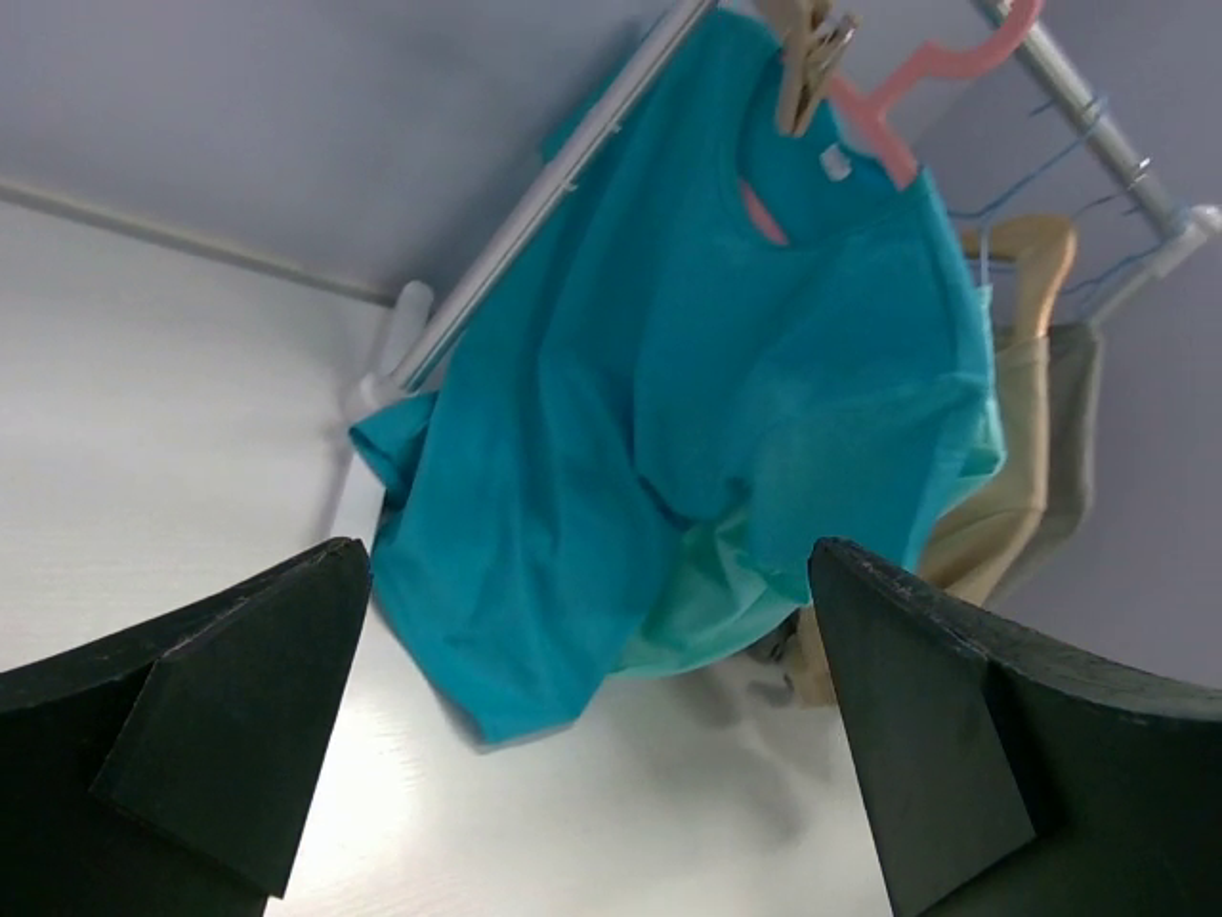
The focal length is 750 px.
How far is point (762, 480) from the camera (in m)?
0.502
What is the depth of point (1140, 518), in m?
0.670
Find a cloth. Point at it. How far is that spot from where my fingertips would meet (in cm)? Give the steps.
Where the fingertips would meet: at (587, 550), depth ≈ 14.9 cm
Cloth: at (669, 373), depth ≈ 57.6 cm
Forward = object depth − fingertip depth = 57.6 − 14.9 = 42.7 cm
Right of the fingertips ≈ 4.6 cm
Down from the fingertips ≈ -9.0 cm
Straight-line distance = √(forward² + right² + down²) = √(42.7² + 4.6² + (-9.0)²) = 43.9 cm
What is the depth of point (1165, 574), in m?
0.652
